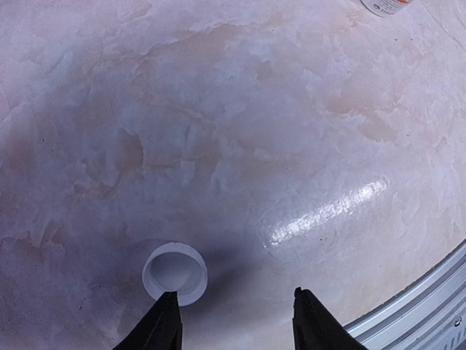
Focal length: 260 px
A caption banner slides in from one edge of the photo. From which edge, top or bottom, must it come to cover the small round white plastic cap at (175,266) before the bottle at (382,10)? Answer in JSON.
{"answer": "bottom"}
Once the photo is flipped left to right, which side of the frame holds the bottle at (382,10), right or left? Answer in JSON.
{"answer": "left"}
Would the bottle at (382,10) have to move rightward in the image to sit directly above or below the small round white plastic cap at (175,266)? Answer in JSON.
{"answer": "no"}
